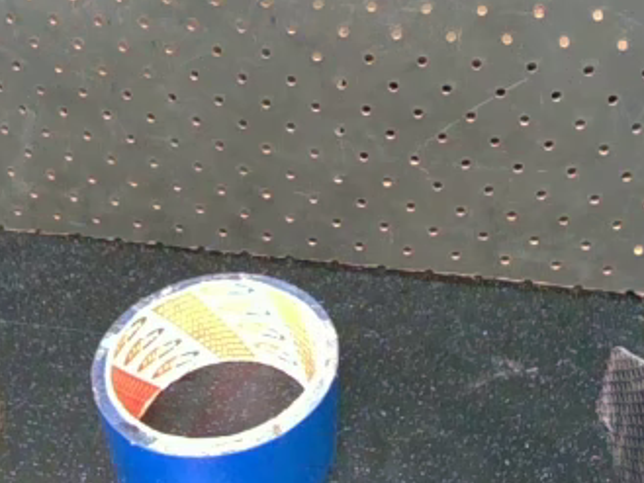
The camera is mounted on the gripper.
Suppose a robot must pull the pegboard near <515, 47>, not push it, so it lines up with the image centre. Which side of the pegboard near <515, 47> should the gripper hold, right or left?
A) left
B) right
A
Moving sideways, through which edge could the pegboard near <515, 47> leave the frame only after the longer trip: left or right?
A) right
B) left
B
